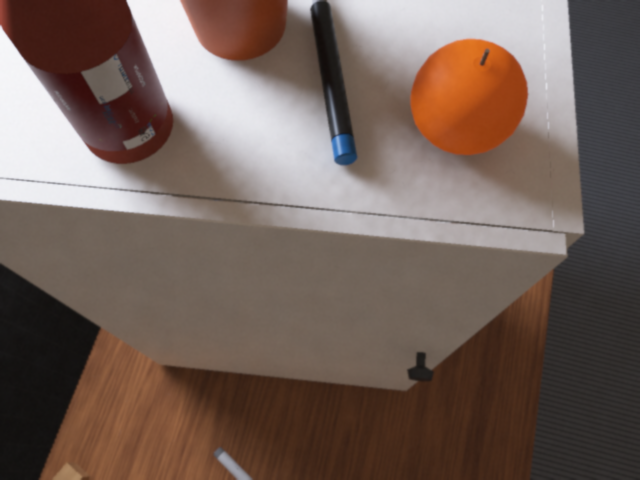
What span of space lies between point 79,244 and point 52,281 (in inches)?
4.89

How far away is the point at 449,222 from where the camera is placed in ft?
1.08

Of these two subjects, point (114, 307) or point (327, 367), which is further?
point (327, 367)

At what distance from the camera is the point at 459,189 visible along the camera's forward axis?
0.33 metres

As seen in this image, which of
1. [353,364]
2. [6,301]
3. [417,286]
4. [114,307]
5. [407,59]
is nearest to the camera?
[407,59]

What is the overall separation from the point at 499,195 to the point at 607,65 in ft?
7.07

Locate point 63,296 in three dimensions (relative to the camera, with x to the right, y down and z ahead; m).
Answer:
(-0.241, 0.053, 0.535)

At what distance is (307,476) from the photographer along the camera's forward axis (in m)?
0.85

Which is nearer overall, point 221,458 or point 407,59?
point 407,59

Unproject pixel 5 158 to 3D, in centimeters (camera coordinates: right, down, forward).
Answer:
(-18.7, -4.8, 33.8)

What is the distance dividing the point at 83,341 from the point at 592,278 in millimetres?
1522

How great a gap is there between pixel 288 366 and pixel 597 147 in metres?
1.68

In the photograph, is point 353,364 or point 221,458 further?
point 221,458

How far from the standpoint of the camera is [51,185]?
1.089 ft

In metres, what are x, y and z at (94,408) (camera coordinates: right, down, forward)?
(-0.349, 0.261, 0.882)

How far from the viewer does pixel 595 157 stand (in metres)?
2.00

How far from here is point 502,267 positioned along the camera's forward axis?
0.34m

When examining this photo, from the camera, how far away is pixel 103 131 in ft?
1.00

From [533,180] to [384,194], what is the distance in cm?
8.8

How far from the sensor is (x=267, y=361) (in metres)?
0.77

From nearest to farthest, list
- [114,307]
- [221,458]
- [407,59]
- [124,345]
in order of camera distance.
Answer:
[407,59] < [114,307] < [221,458] < [124,345]

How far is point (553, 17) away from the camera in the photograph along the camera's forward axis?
37.9 cm

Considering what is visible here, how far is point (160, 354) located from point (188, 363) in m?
0.07
